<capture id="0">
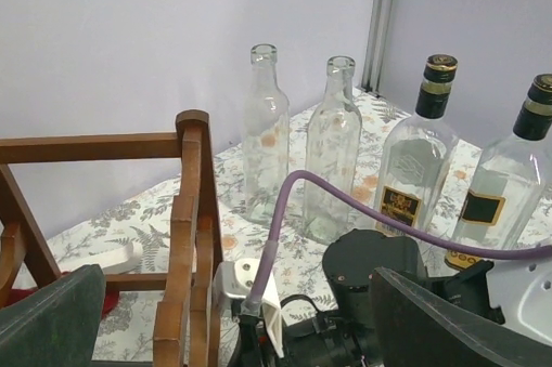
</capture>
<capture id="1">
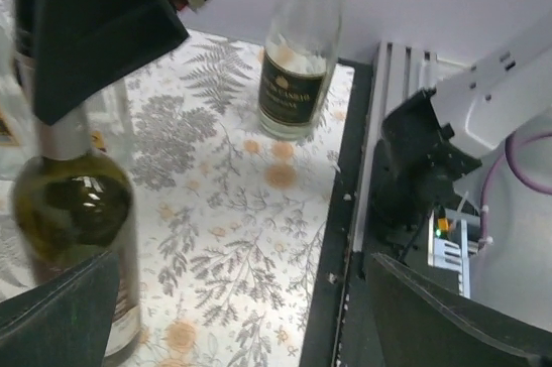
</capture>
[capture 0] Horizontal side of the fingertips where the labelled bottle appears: right
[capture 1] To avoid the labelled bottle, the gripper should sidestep right.
